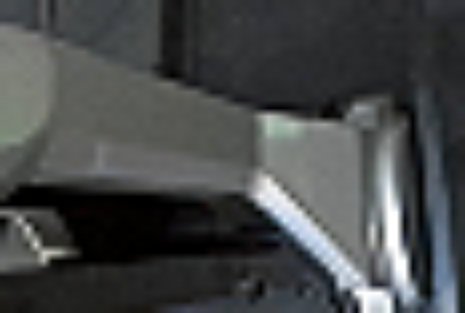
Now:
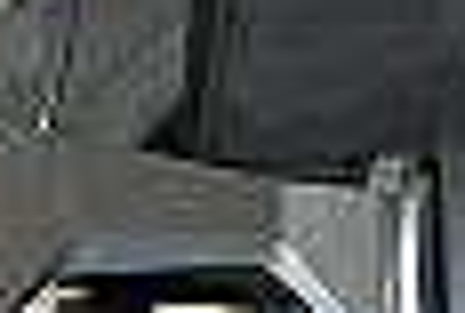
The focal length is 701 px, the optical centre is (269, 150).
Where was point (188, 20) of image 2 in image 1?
out of view
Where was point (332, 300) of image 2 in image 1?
[315, 229]
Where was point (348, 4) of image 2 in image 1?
out of view
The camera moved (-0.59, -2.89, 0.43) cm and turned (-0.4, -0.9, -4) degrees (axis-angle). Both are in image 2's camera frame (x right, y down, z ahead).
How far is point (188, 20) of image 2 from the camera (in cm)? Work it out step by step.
Match in image 1: out of view, so can't triangulate
Depth by eye ≈ 51.6 cm
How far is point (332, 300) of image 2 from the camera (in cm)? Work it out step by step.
Match in image 1: (315, 229)
Lens distortion: small
With the camera's turn undone = (315, 229) rotated by (0.4, 0.9, 4) degrees = (321, 228)
Shift in y = 228 - 300 = -72 px
Pixels from centre = 228 - 150 = 78 px
Depth = (focal length * move down - pixels from centre * move ahead) / shift = (701 * (-2.89) - 78 * 0.43) / (-72) = (-2025.89 - 33.54) / (-72) = -2059.43 / (-72) = 28.6 cm
